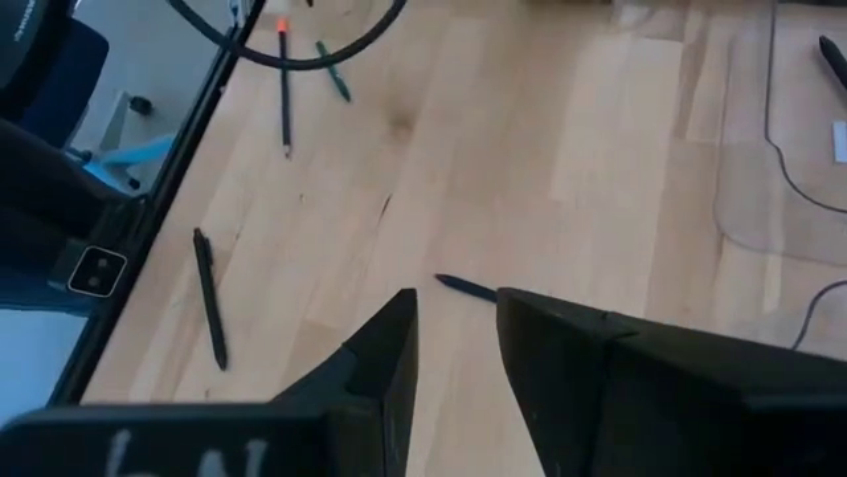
Distance from the claw tips to the black pen located at (201,243) is estimated at 0.39 m.
